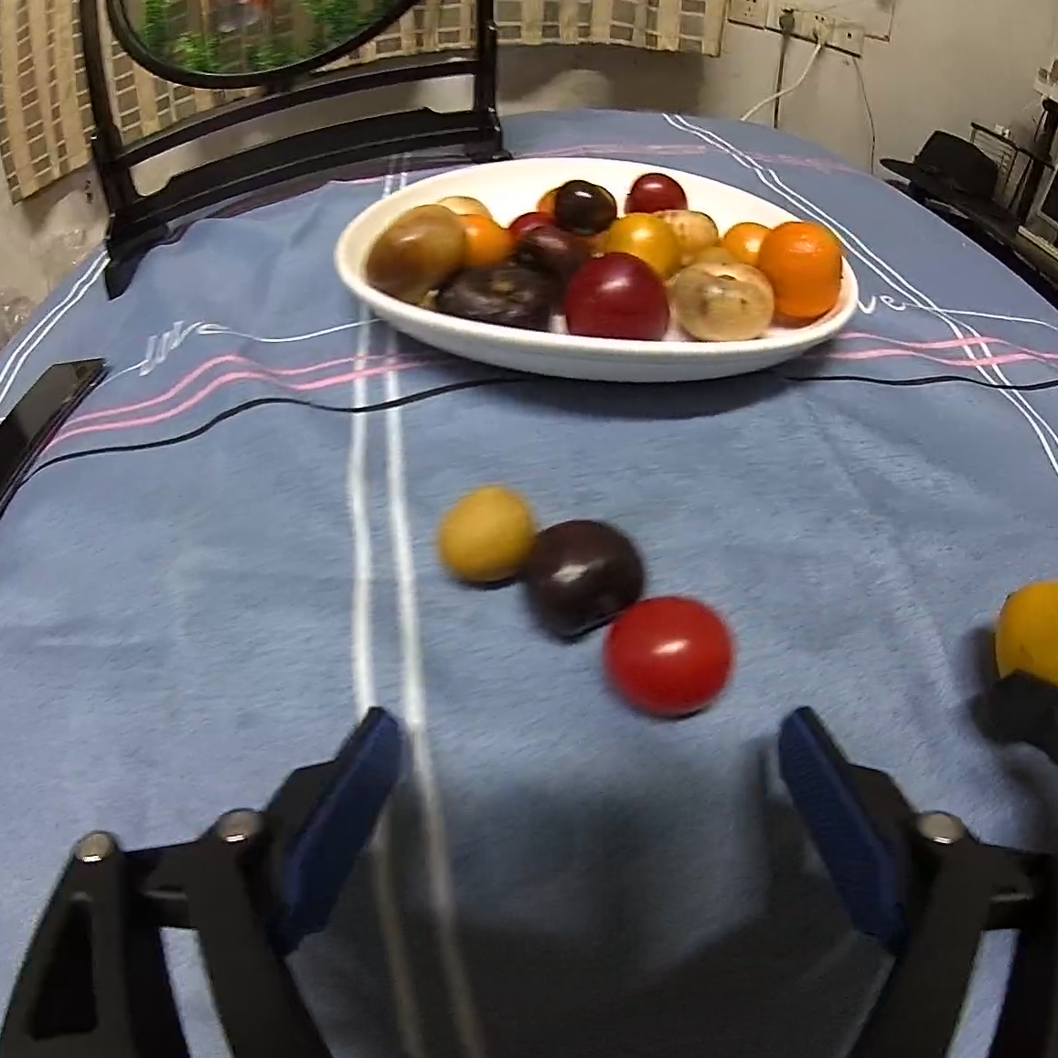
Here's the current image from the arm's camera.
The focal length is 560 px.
To grasp the small yellow fruit at <484, 539>, the gripper must open about 26 millimeters.
The red tomato at <667, 651> measures 30 millimeters across.
The image puts the dark fruit at <585, 569> at a depth of 137 millimeters.
Relative to the camera, the red tomato at <667, 651> sits at a depth of 124 millimeters.
